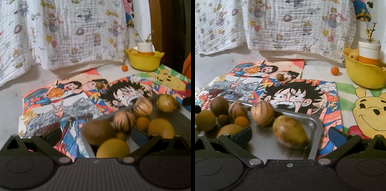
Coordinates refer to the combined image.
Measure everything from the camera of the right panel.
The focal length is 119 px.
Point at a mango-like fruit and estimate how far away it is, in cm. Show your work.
Pixel: (290, 134)
Edges: (276, 139), (302, 126)
Apparent size = sqrt((302 - 276)^2 + (139 - 126)^2) = 29 px
Actual size ≈ 5.1 cm
Depth = focal length * actual size / apparent size = 119 * 5.1 / 29 = 20.9 cm
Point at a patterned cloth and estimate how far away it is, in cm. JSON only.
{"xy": [288, 21], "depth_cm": 41.8}
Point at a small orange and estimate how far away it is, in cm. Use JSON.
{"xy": [242, 122], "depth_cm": 24.0}
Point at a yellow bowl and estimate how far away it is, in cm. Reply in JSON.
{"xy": [367, 73], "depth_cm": 30.5}
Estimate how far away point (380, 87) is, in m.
0.343
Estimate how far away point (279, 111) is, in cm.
28.5
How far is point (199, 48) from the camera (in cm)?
59.7
